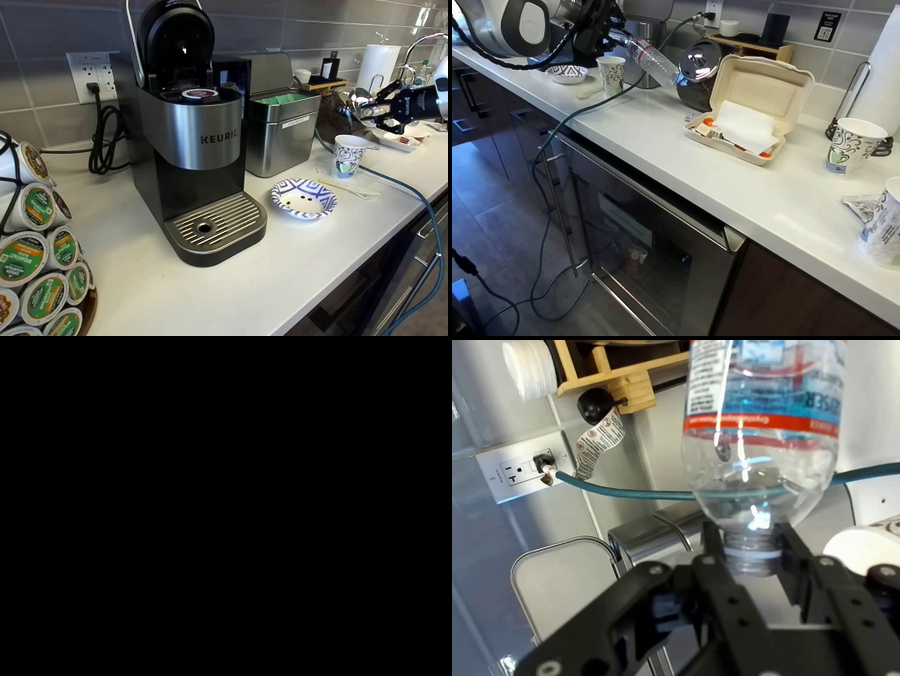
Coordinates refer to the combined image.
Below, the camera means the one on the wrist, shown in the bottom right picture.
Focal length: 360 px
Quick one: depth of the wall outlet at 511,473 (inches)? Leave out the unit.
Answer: 18.6
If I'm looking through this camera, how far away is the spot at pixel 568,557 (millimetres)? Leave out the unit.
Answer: 362
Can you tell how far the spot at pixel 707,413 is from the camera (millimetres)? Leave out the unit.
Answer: 149
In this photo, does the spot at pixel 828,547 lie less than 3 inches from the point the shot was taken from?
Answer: No
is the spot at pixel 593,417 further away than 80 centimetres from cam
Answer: No
